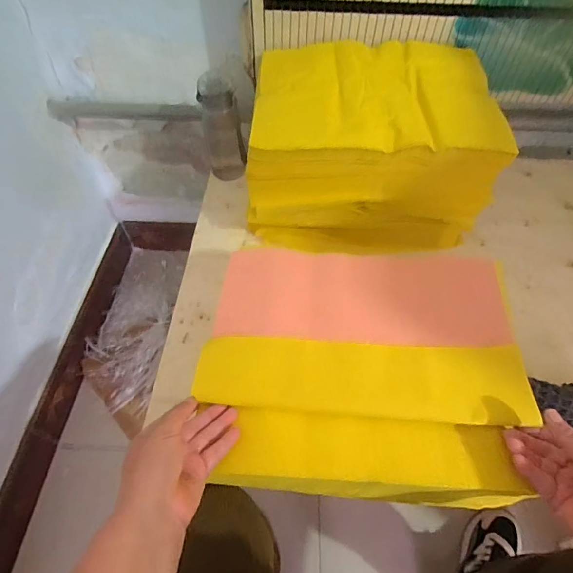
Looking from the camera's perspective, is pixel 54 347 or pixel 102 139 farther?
pixel 102 139

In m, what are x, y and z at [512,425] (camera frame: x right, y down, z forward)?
(0.228, 0.140, 0.371)

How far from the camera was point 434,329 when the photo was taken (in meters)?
0.444

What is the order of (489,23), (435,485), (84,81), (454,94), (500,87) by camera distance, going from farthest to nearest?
(84,81) → (500,87) → (489,23) → (454,94) → (435,485)

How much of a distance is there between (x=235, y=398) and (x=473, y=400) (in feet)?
0.829

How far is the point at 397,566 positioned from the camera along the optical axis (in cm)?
71.7

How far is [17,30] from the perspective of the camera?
70.2 cm

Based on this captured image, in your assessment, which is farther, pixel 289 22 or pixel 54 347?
pixel 54 347

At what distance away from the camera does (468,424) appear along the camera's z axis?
14.80 inches

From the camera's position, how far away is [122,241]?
110.4 cm

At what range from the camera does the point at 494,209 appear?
698 mm

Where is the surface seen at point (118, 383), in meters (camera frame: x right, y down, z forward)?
(-0.413, 0.238, 0.904)

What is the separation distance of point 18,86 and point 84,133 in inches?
7.81

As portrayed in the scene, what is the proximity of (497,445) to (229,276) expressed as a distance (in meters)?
0.359

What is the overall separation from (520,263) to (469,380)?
330 mm

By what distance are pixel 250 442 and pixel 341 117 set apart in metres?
0.434

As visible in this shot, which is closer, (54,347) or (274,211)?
(274,211)

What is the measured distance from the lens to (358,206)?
0.578 metres

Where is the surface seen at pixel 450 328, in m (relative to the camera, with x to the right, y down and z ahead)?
(0.199, 0.050, 0.446)

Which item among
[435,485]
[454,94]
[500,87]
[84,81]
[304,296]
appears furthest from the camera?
[84,81]

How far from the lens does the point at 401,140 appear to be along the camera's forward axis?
48.8 centimetres

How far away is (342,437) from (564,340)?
0.393 meters

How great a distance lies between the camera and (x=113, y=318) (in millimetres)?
1021
